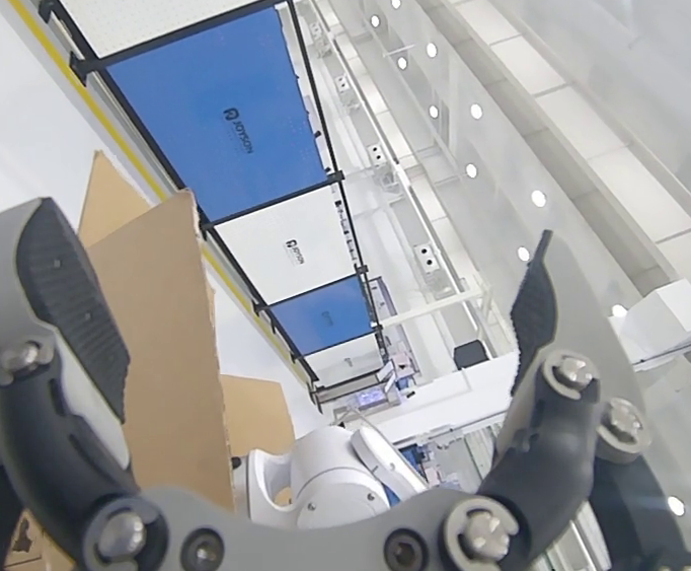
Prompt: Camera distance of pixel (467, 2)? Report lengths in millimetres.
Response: 9837 millimetres

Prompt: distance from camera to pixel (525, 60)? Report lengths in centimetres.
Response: 944.2 centimetres

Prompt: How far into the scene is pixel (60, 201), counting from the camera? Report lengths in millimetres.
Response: 1792 millimetres

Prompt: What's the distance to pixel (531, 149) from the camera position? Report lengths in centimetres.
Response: 975.8 centimetres

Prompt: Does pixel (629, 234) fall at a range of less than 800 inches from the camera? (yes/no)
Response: yes

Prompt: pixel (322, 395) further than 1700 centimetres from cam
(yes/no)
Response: no

